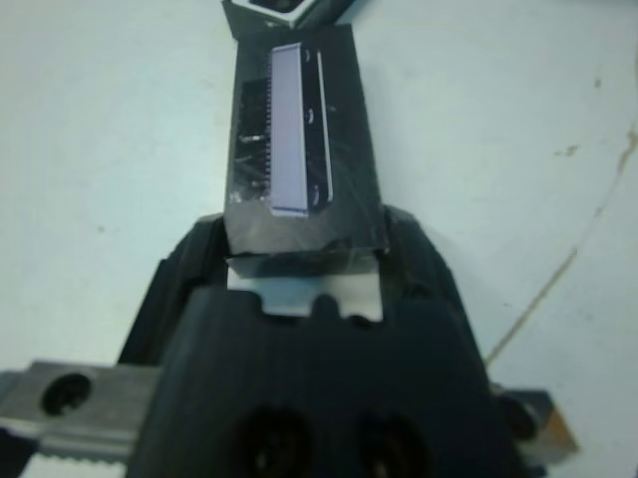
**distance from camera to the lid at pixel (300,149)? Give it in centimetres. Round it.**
11 cm.

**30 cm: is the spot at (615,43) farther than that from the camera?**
Nope.

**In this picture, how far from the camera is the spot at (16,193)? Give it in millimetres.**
153 mm.

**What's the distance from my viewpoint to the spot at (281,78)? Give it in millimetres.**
121 mm.

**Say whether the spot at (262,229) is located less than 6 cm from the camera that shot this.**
Nope.

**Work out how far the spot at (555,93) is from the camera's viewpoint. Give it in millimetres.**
138 mm.

